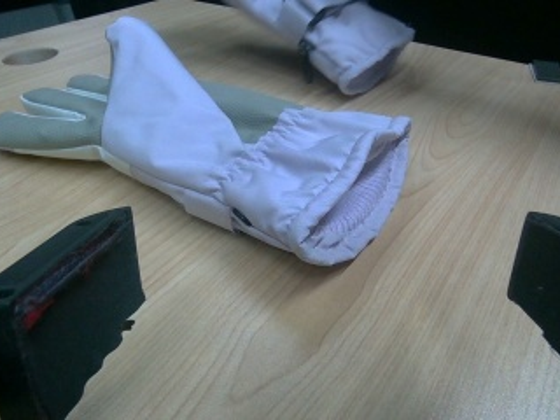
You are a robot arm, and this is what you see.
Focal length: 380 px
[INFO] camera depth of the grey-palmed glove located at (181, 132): 7 inches
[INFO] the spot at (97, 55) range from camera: 15 inches
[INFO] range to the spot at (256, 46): 15 inches
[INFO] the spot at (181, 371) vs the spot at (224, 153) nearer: the spot at (181, 371)
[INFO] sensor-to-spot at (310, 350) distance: 5 inches
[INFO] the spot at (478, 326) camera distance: 6 inches
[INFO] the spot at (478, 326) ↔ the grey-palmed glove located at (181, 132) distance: 6 inches
